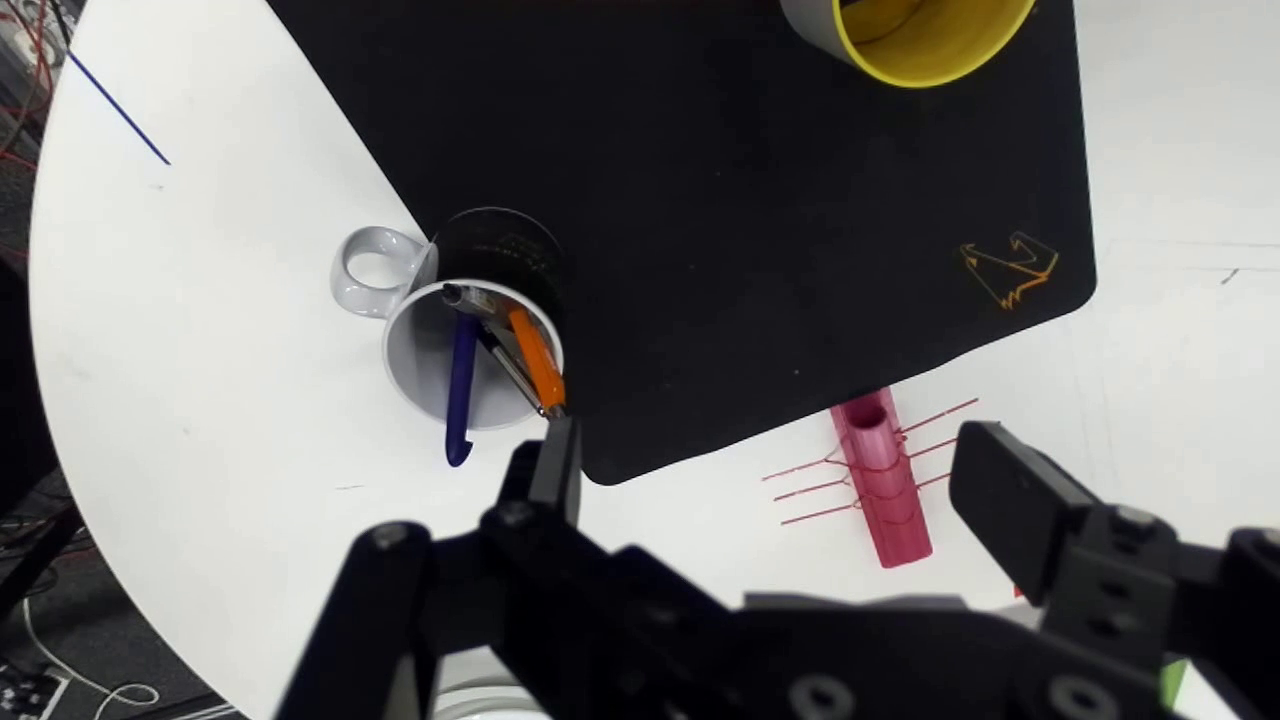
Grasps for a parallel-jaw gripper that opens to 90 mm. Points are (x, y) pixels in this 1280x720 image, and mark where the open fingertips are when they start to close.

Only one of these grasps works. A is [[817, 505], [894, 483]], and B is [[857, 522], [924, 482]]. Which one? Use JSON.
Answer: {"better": "B", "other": "finger_hits_object"}

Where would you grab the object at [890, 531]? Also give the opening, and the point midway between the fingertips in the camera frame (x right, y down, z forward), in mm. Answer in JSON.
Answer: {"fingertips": [[847, 499], [925, 474]], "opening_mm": 61, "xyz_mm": [198, 99, 530]}

